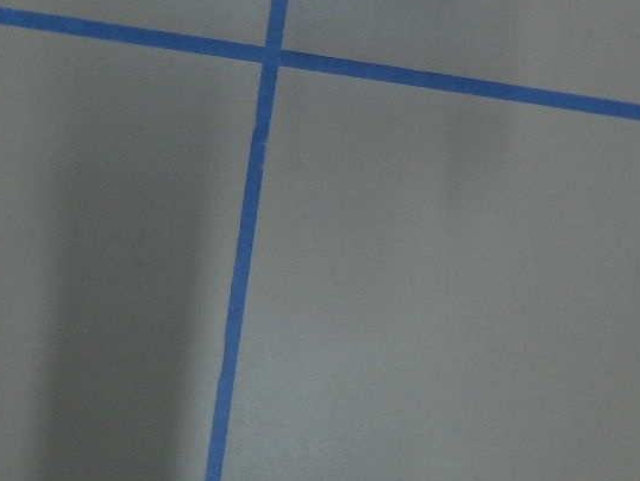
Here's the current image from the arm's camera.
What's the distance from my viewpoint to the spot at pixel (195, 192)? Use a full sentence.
The distance from the camera to the spot at pixel (195, 192) is 341 mm.

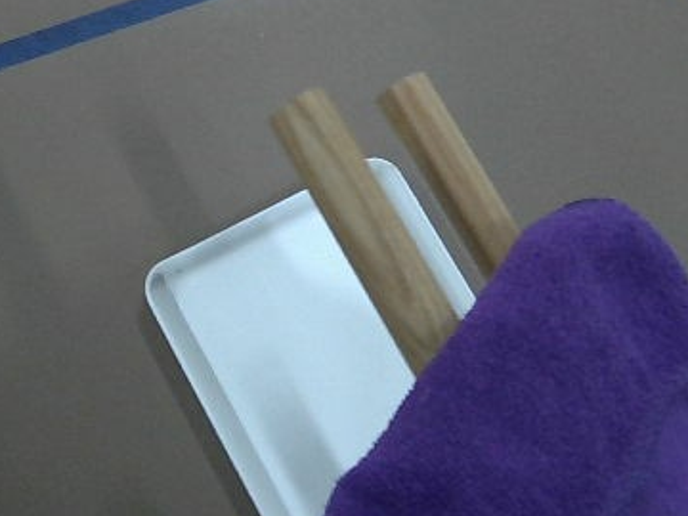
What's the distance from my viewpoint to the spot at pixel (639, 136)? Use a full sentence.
The distance from the camera to the spot at pixel (639, 136) is 382 mm.

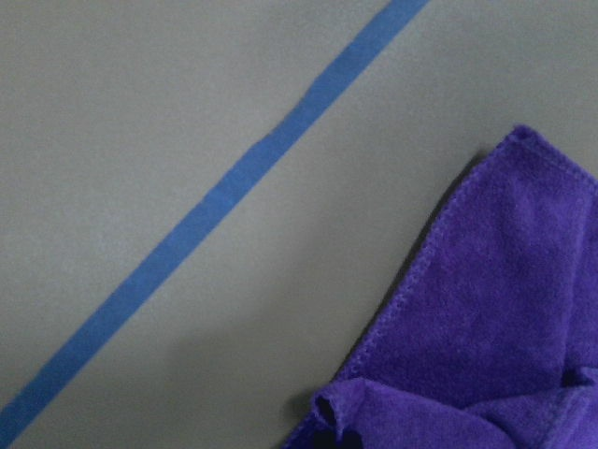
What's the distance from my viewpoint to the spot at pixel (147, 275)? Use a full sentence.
The distance from the camera to the spot at pixel (147, 275) is 146 mm.

